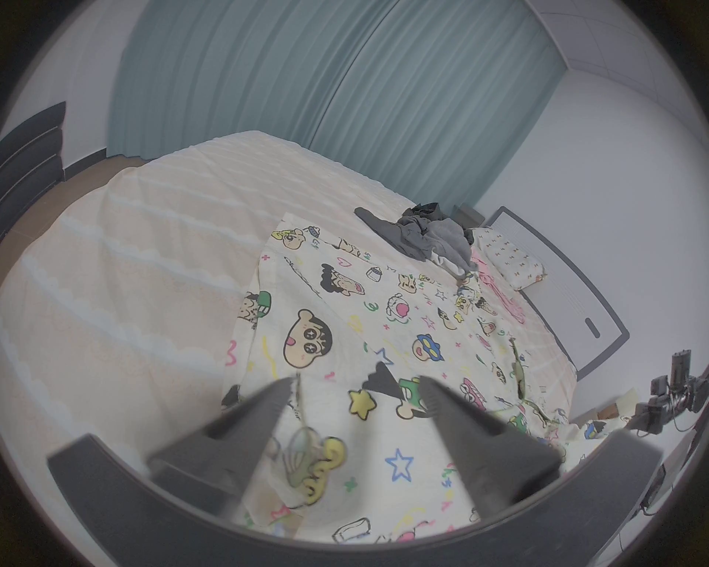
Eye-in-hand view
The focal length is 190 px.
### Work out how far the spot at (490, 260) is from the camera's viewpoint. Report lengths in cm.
116.8

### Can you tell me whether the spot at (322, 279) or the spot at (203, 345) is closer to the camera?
spot at (203, 345)

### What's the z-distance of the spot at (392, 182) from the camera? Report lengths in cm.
143.4

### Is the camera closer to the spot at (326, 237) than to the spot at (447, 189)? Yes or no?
yes

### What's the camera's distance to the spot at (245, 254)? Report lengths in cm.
19.5

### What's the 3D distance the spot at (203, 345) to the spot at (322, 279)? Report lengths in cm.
14.2

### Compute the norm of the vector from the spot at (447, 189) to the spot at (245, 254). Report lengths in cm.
189.3

